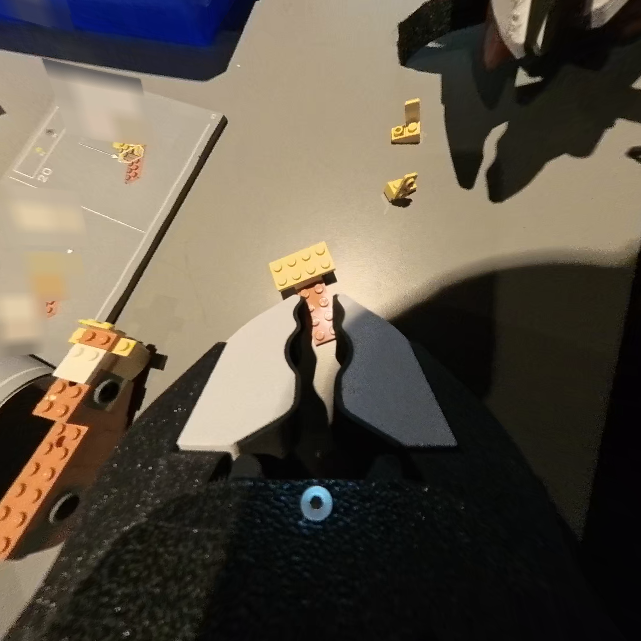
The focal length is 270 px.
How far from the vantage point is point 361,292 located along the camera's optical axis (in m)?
0.15

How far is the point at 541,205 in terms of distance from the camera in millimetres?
147

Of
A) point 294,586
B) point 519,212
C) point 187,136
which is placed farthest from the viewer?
point 187,136

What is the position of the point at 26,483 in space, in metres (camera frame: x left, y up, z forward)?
(0.122, -0.068, 0.112)

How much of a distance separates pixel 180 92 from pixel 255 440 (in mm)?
238

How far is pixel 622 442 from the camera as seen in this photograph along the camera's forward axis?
0.397ft

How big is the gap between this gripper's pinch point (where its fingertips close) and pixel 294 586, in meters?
0.12

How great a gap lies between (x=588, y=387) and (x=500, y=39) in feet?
0.58

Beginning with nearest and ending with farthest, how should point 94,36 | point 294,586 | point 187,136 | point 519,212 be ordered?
point 294,586 → point 519,212 → point 187,136 → point 94,36

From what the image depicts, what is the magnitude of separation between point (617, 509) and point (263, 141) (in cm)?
26.3

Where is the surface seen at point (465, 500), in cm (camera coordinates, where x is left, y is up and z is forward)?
(-2.9, -3.5, 5.3)

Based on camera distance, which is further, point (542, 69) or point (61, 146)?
point (61, 146)

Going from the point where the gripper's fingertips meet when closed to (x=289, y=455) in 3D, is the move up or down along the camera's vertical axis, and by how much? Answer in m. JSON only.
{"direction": "down", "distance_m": 0.078}

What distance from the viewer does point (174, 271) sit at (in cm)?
16.1

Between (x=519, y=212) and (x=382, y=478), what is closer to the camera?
(x=382, y=478)

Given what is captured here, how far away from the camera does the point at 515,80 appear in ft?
0.53

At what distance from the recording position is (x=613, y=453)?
0.12m

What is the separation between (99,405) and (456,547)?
14.9 centimetres

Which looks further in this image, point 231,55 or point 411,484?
point 231,55

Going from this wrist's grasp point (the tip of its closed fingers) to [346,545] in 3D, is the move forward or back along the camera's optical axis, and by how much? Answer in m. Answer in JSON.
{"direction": "back", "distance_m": 0.099}

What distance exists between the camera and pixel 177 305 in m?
0.16

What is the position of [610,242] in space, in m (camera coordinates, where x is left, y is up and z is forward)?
(-0.150, 0.040, 0.139)

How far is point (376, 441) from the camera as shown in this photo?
0.212ft

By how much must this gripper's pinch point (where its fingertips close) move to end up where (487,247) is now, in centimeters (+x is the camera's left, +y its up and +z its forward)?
(-9.1, 2.9, 0.2)

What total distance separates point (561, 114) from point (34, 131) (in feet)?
1.12

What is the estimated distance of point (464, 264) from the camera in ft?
0.47

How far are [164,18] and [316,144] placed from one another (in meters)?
0.14
